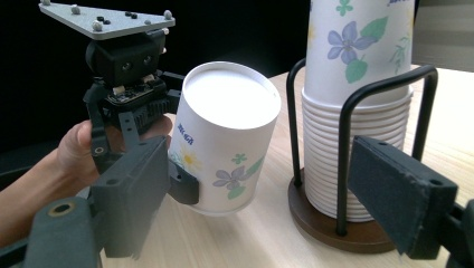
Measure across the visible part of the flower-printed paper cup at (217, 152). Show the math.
Real size ≈ 9.9 cm
Opposite edges: (202, 213), (239, 65)
Apparent size = √((239 − 202)² + (213 − 65)²) = 153 px
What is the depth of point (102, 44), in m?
0.166
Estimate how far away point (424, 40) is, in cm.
138.4
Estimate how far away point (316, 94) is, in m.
0.162
